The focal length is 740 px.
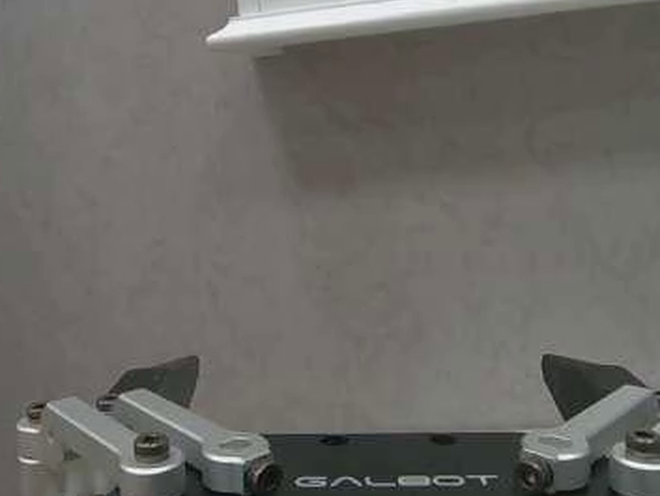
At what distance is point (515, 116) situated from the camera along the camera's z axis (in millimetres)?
632

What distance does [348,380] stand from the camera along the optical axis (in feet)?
2.320

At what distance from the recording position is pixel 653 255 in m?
0.639

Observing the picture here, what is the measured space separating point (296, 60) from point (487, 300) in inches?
10.86

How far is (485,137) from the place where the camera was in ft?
2.097

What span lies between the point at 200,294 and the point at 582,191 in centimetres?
36.4

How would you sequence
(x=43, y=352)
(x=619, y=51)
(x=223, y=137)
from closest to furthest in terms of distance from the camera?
(x=619, y=51)
(x=223, y=137)
(x=43, y=352)

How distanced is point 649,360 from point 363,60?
0.369 metres

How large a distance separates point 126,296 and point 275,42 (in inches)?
12.53

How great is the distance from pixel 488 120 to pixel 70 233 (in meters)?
0.413

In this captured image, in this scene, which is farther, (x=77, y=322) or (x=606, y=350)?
(x=77, y=322)

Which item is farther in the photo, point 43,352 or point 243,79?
point 43,352

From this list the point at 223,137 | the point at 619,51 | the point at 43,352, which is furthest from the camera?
the point at 43,352

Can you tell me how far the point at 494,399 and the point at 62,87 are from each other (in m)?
0.501

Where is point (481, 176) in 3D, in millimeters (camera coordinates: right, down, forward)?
(134, -63, 647)

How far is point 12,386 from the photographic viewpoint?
2.513 feet

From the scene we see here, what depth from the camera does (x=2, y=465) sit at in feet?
2.586

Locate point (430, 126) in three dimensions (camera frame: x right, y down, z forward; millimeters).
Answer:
(89, -108, 644)

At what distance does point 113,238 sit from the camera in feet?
2.343

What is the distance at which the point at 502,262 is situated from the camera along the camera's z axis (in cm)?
66.0

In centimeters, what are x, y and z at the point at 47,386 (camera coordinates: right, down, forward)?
(-28.8, 14.0, 76.0)

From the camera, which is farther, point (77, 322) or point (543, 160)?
point (77, 322)

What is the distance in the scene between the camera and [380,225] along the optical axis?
2.198 feet
